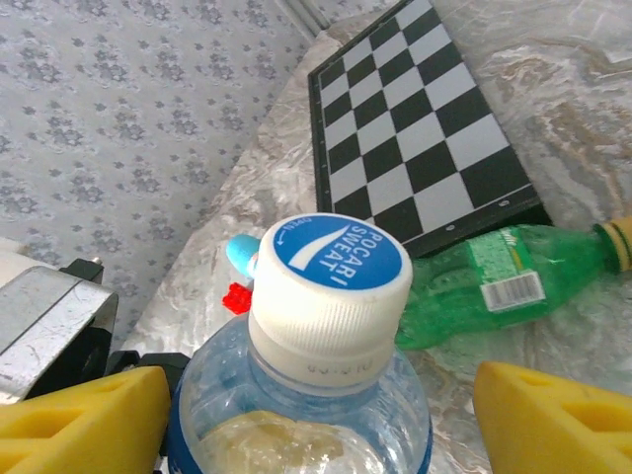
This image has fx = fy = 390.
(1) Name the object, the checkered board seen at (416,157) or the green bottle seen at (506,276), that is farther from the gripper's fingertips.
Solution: checkered board
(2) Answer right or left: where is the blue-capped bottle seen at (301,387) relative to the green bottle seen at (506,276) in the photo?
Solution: left
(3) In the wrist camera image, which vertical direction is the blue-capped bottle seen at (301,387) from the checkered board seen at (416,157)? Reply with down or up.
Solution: down
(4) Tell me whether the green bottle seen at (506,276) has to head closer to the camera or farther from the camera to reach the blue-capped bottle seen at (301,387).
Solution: closer
